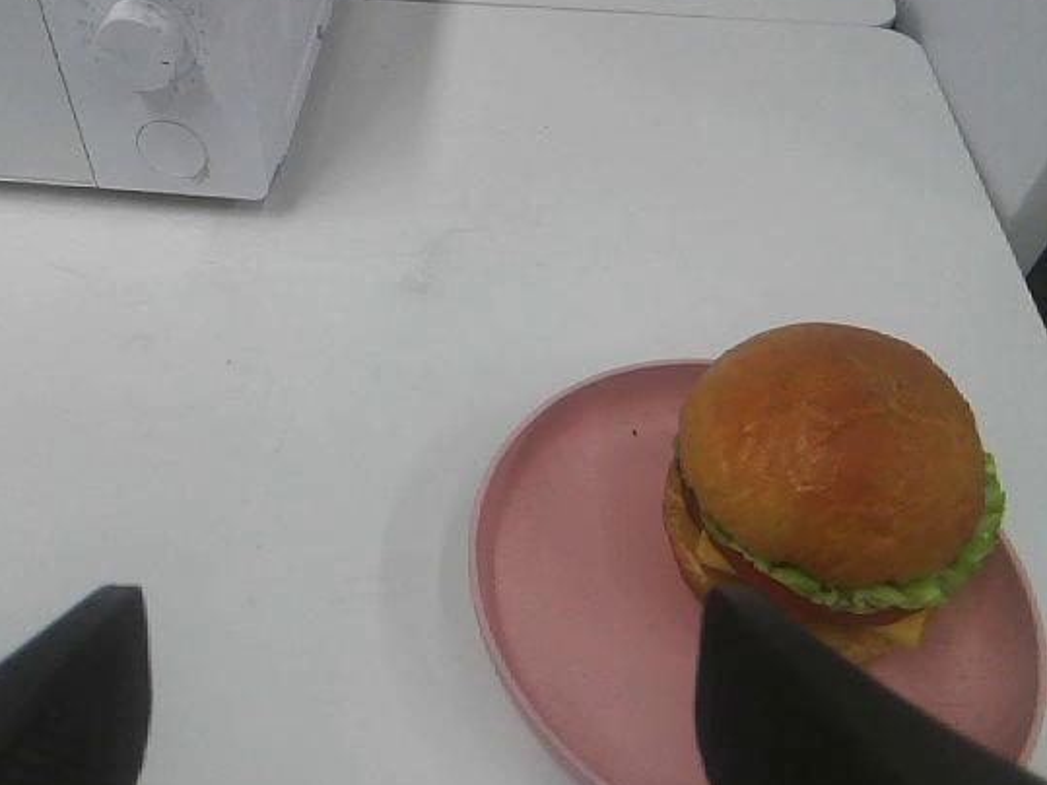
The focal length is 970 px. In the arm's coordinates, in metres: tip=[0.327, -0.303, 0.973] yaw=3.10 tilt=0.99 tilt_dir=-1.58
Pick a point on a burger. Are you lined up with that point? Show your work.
Burger: pixel (830, 467)
Spot straight below the gripper: below the image
Offset right in the image ≈ 0.123 m
Offset up in the image ≈ 0.115 m
Image right, in the arm's axes = (cos(yaw), sin(yaw)) = (cos(3.10), sin(3.10)) = (-0.999, 0.042)
Image up, in the arm's axes = (-sin(yaw), cos(yaw)) = (-0.042, -0.999)
Move = offset right * image right + offset up * image up = 0.123 * (-0.999, 0.042) + 0.115 * (-0.042, -0.999) = (-0.128, -0.110) m
Target = tip + move = (0.327, -0.303) + (-0.128, -0.110) = (0.199, -0.413) m
Distance to move = sqrt((-0.128)^2 + (-0.110)^2) = 0.169 m
Lined up (within 0.02 m)? 0.169 >= 0.02, so no
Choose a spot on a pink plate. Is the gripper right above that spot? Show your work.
Pink plate: pixel (583, 556)
Spot straight below the gripper: below the image
Offset right in the image ≈ 0.057 m
Offset up in the image ≈ 0.129 m
Image right, in the arm's axes = (cos(yaw), sin(yaw)) = (cos(3.10), sin(3.10)) = (-0.999, 0.042)
Image up, in the arm's axes = (-sin(yaw), cos(yaw)) = (-0.042, -0.999)
Move = offset right * image right + offset up * image up = 0.057 * (-0.999, 0.042) + 0.129 * (-0.042, -0.999) = (-0.062, -0.126) m
Target = tip + move = (0.327, -0.303) + (-0.062, -0.126) = (0.265, -0.429) m
Distance to move = sqrt((-0.062)^2 + (-0.126)^2) = 0.140 m
Lined up (within 0.02 m)? 0.140 >= 0.02, so no
